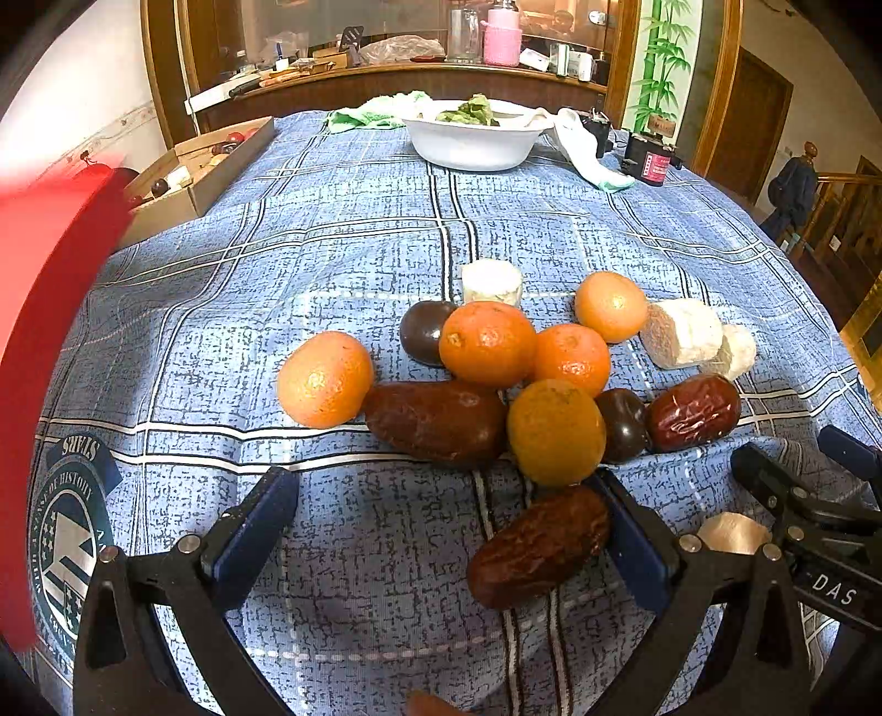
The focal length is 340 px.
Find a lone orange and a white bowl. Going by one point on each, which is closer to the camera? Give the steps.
Lone orange: at (325, 380), depth ≈ 10.2 cm
White bowl: at (477, 146), depth ≈ 23.6 cm
Comparison: 10.2 < 23.6
Closer to the camera: lone orange
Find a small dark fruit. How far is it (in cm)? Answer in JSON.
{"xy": [623, 424], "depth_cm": 10.1}
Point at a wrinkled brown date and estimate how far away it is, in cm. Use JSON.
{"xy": [537, 548], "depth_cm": 7.8}
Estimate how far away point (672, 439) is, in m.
0.101
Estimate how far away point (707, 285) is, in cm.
17.7
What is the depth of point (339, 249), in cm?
19.1
